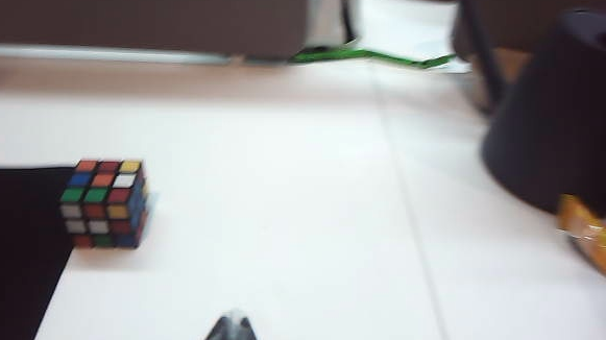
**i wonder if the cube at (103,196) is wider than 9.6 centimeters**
No

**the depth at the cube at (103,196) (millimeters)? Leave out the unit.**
397

